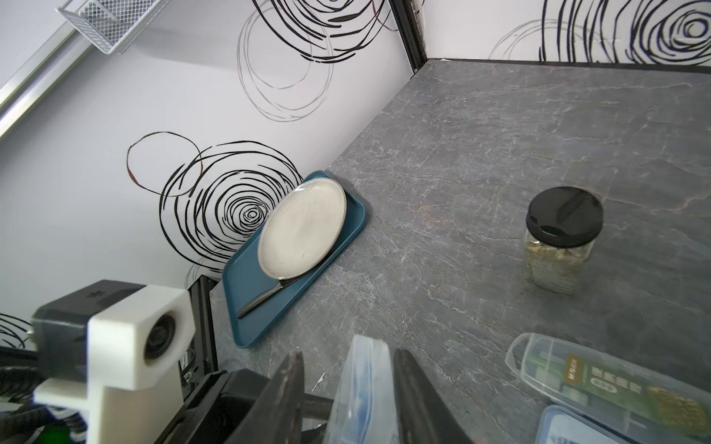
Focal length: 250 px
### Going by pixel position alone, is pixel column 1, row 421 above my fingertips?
No.

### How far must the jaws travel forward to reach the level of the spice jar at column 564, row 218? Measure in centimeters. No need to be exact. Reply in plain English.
Around 10cm to go.

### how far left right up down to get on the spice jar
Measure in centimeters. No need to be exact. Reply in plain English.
Roughly 15cm to the right and 1cm up.

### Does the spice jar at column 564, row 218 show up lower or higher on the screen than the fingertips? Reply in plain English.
The spice jar at column 564, row 218 is higher in the image.

